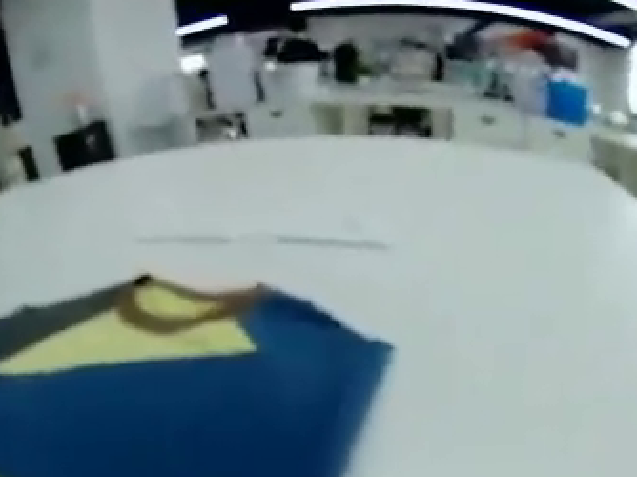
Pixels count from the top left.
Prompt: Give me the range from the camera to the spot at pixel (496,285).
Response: roughly 315 mm

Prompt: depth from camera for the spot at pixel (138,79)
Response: roughly 2597 mm

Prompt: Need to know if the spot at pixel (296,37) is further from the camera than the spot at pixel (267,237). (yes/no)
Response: yes

